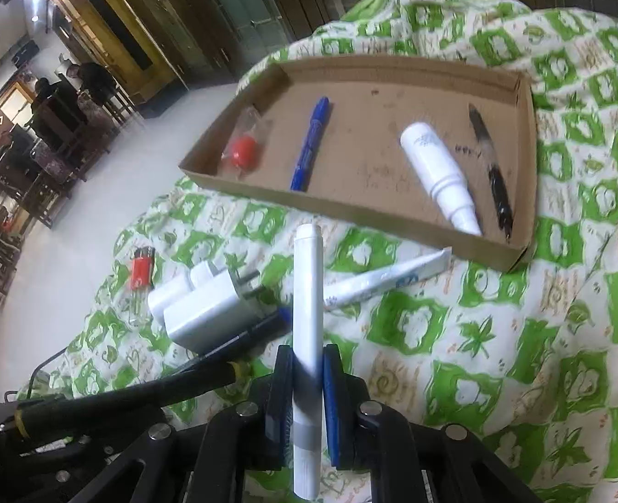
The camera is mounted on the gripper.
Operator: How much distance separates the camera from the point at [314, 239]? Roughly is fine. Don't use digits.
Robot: one hundred twenty millimetres
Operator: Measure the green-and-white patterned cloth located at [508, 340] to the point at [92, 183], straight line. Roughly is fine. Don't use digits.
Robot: two thousand eight hundred sixty-two millimetres
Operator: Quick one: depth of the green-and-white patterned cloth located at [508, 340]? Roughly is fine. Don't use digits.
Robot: one hundred twenty-six millimetres
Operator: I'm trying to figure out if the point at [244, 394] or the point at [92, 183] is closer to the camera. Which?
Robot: the point at [244, 394]
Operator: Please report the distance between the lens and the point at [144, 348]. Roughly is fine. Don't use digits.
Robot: one hundred ninety-five millimetres
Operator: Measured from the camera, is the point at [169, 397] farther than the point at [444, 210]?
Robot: no
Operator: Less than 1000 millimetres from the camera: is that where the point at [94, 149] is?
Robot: no
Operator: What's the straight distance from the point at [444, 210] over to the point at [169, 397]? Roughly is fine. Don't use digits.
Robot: one hundred ninety-seven millimetres
